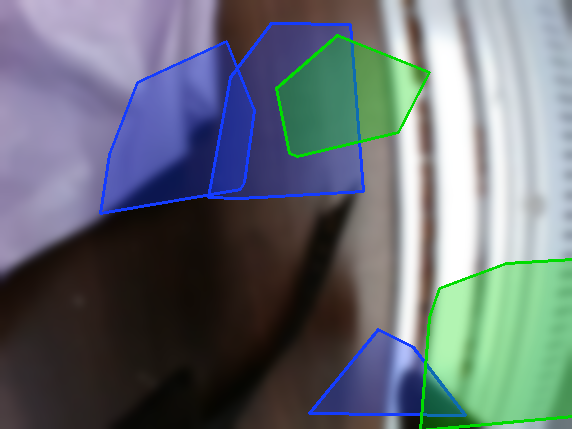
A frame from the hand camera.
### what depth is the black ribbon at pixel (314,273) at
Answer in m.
0.129 m

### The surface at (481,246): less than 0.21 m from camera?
yes

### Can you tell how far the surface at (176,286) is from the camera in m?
0.131 m

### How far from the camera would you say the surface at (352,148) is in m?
0.125 m

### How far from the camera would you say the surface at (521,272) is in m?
0.126 m

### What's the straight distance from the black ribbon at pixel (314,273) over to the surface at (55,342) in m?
0.152 m

